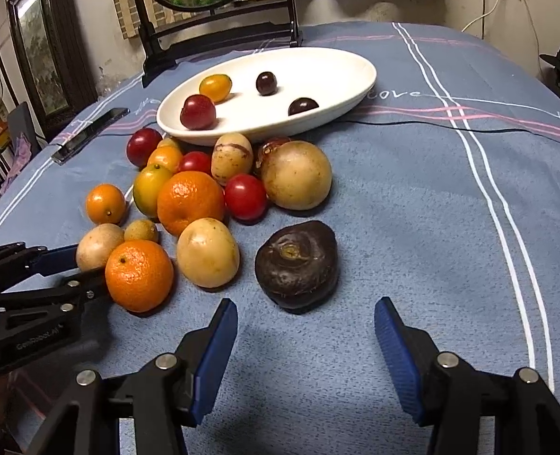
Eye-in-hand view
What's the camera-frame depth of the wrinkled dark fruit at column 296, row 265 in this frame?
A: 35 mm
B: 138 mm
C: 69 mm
B
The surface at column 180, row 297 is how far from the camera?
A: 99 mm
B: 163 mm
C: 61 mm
B
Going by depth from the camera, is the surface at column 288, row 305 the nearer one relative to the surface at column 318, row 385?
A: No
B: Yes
A
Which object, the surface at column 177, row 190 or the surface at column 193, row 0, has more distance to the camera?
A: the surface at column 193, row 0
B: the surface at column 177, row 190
A
